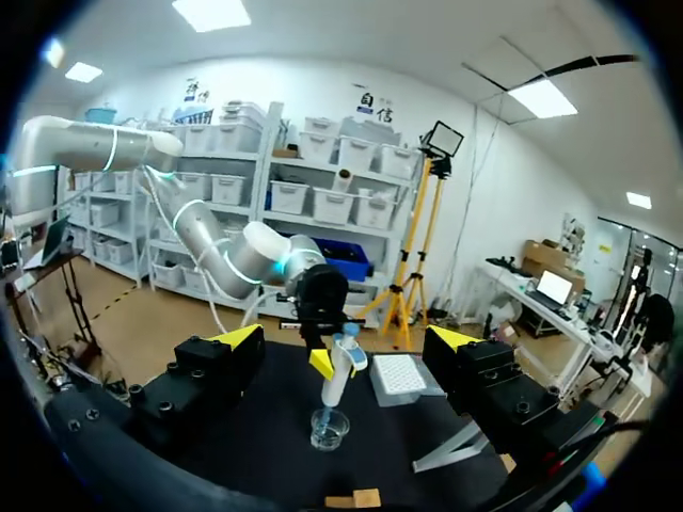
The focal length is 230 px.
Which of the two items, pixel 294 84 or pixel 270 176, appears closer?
pixel 270 176

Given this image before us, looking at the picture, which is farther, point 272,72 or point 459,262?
point 459,262

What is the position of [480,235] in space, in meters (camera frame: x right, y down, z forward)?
(1.622, -0.165, 2.363)

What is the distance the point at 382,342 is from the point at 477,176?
2.076 metres

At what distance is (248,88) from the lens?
1731 millimetres

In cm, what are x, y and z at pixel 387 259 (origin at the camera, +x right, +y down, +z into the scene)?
(41.7, 10.7, 221.4)

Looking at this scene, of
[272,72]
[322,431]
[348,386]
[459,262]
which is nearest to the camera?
[322,431]

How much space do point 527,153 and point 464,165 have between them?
4.160 feet

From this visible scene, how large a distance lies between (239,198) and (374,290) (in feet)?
5.149

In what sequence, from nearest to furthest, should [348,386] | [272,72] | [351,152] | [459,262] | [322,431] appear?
[322,431], [348,386], [351,152], [272,72], [459,262]

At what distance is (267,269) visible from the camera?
430mm

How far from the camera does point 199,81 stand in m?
1.603

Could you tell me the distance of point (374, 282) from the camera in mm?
1847

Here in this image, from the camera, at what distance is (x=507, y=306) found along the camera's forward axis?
217.8 cm

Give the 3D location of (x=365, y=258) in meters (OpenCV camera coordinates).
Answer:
(0.161, 0.080, 1.851)

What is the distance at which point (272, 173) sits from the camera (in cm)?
171.9

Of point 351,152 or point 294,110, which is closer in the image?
point 351,152

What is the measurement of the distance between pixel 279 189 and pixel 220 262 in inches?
50.41

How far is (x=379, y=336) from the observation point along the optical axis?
1.941 meters

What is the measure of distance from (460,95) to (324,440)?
294.1 centimetres

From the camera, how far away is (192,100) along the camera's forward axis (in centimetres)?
166.3

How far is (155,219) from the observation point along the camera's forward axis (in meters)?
1.808

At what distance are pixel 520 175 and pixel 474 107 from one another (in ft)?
3.599
